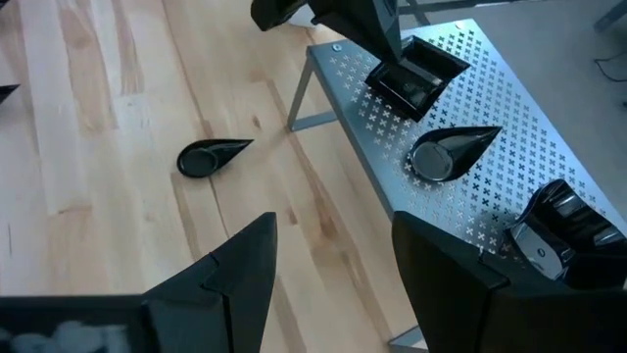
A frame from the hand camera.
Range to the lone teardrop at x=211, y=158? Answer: 40.1 centimetres
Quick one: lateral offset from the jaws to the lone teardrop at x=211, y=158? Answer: left 13.8 centimetres
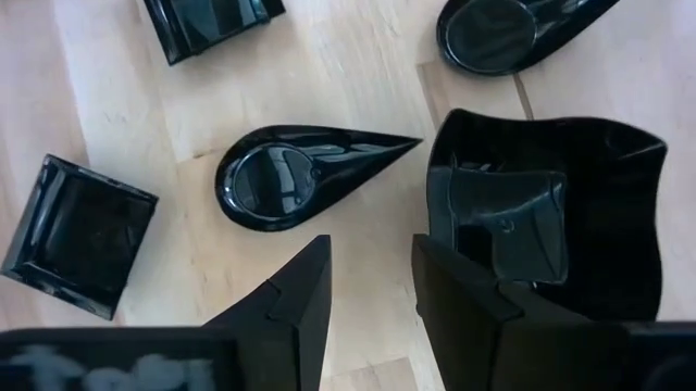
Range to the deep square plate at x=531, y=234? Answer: 16.2 centimetres
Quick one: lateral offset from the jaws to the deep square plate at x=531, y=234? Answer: right 7.4 centimetres
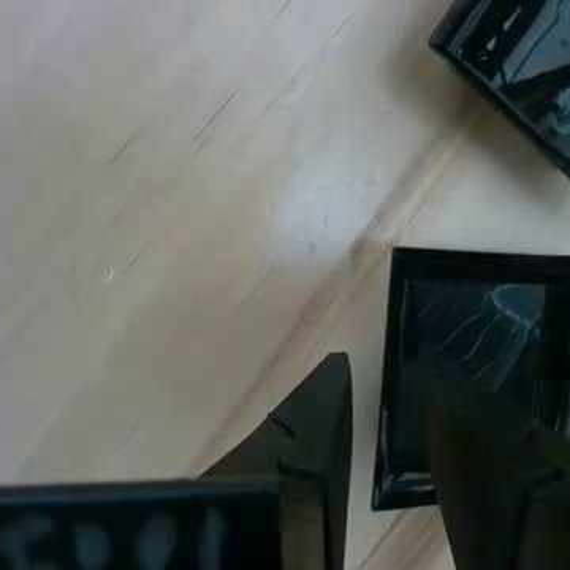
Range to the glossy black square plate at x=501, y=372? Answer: 13.3 centimetres
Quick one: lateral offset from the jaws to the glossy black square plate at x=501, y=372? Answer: right 3.0 centimetres
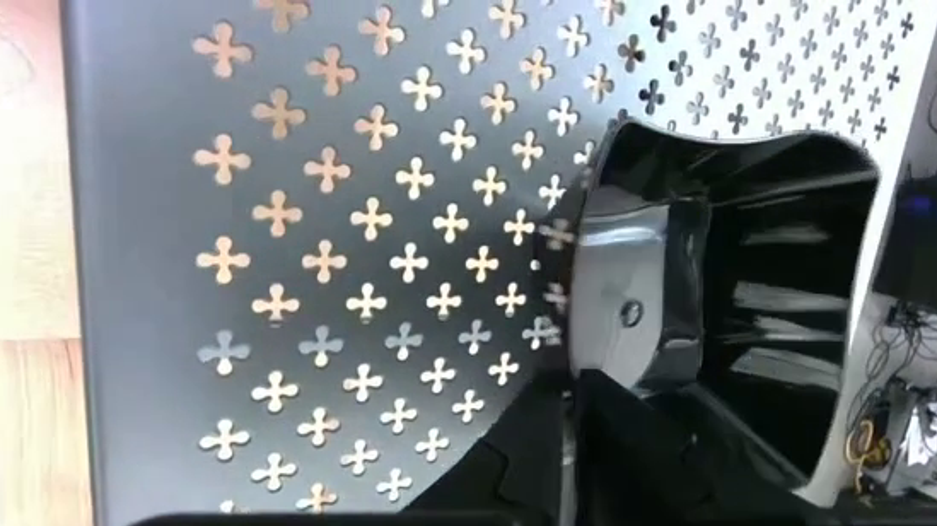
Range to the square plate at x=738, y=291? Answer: 15.0 centimetres
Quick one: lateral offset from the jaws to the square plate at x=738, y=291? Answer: right 4.6 centimetres
